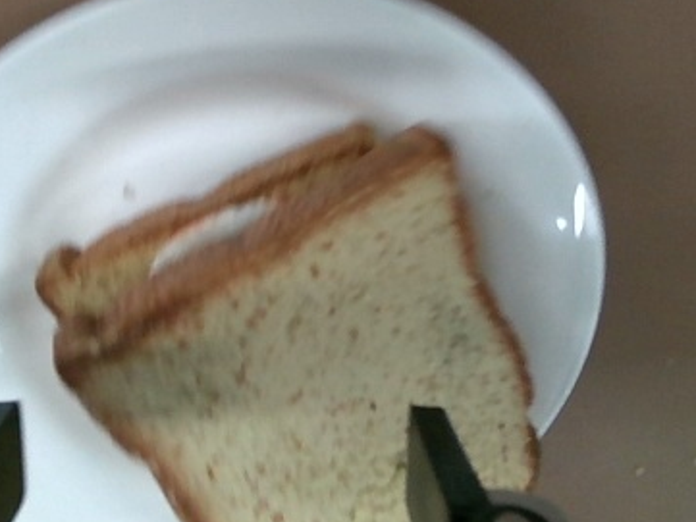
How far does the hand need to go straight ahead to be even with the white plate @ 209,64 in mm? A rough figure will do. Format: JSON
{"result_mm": 58}

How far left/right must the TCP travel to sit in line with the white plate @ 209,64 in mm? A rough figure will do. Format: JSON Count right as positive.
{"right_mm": -6}

